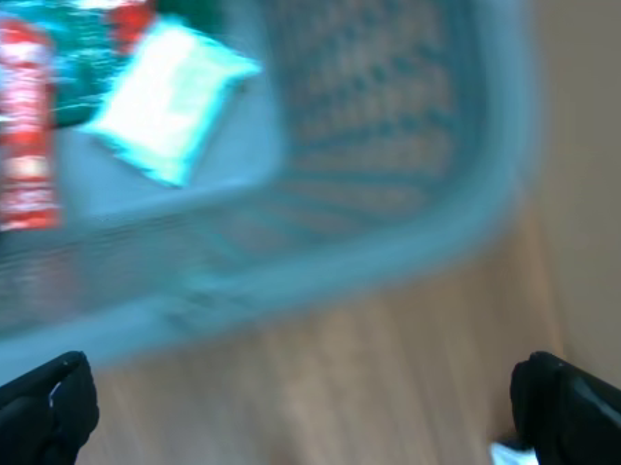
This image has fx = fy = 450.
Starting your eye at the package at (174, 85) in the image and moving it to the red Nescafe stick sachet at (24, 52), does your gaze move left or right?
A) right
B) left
B
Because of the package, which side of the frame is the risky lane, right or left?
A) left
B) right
A
